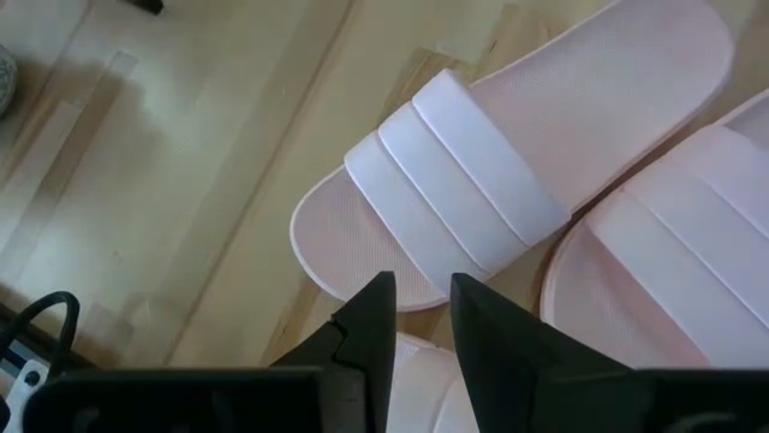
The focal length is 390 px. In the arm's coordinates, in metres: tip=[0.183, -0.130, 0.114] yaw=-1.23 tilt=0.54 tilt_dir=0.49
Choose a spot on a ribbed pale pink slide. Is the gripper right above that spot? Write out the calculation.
Ribbed pale pink slide: at (493, 155)
Spot straight below the gripper: (424, 291)
Error right in the picture ≈ 0.032 m
Error up in the picture ≈ 0.060 m
Picture right, in the arm's axes = (cos(yaw), sin(yaw)) = (cos(-1.23), sin(-1.23)) = (0.334, -0.942)
Picture up, in the arm's axes = (-sin(yaw), cos(yaw)) = (0.942, 0.334)
Move = error right × picture right + error up × picture up = 0.032 × (0.334, -0.942) + 0.060 × (0.942, 0.334) = (0.067, -0.010) m
Target = tip + move = (0.183, -0.130) + (0.067, -0.010) = (0.250, -0.140) m
Distance to move = √(0.067² + (-0.010)²) = 0.068 m
Lined up (within 0.02 m)? 0.068 ≥ 0.02, so no
